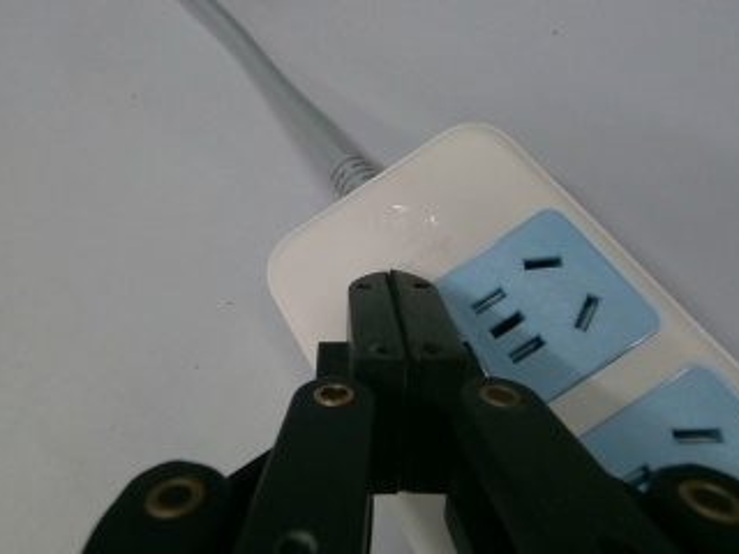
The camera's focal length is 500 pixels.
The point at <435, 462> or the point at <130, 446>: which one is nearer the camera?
Of the point at <435, 462> and the point at <130, 446>, the lower depth value goes to the point at <435, 462>.

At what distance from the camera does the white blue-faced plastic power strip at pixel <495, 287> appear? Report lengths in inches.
The range from the camera to the white blue-faced plastic power strip at pixel <495, 287> is 4.4 inches.

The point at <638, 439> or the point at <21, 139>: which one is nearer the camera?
Measured from the camera, the closer of the point at <638, 439> and the point at <21, 139> is the point at <638, 439>.

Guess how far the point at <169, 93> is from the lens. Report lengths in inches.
Seen from the camera, the point at <169, 93> lies at a depth of 7.6 inches.

